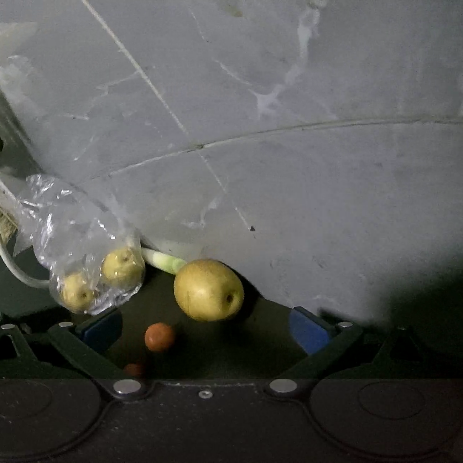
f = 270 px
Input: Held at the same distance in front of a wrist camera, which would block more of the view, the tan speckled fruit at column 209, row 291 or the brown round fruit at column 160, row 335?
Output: the tan speckled fruit
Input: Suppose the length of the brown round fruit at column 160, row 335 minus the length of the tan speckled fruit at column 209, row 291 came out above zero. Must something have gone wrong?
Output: yes
